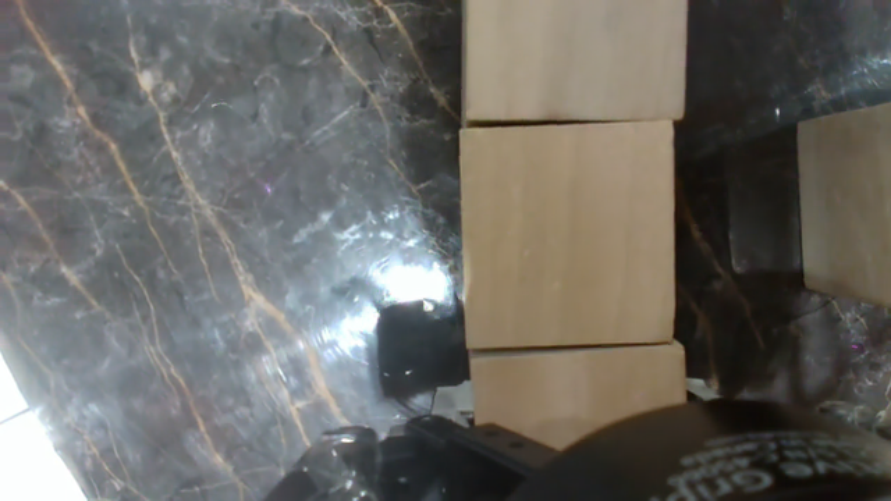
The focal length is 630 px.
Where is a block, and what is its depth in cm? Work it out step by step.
Position in the image: (567, 185)
Edge pixels: (565, 126), (572, 346)
Size in pixels = √((572 − 565)² + (346 − 126)²) = 220 px
Actual size ≈ 6.0 cm
Distance from the camera = focal length × actual size ÷ size in pixels = 630 × 6.0 ÷ 220 = 17.2 cm
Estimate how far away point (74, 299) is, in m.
0.23
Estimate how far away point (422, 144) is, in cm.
22.6
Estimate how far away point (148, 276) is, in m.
0.23
